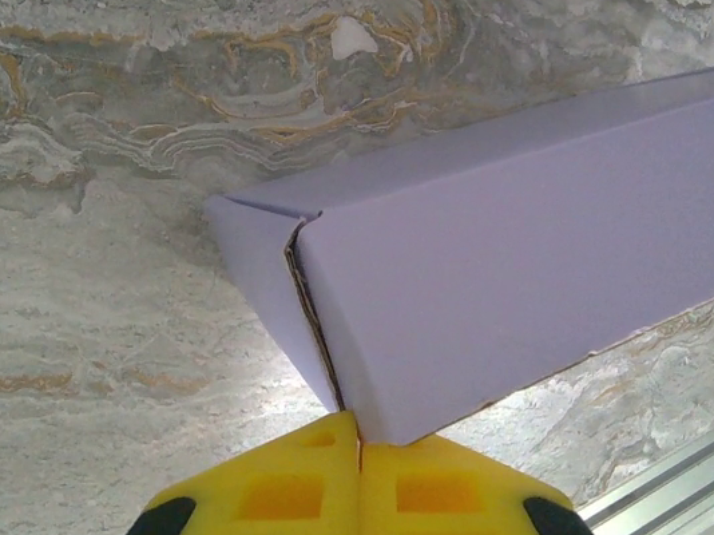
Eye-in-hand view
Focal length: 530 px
how far ahead along the gripper direction is the paper box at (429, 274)
Tell me briefly.

13 mm along the approach axis.

What's the left-right and up-down distance between where the gripper is pointing and the paper box? Tell me briefly.

Translate 13 mm to the right and 28 mm up.

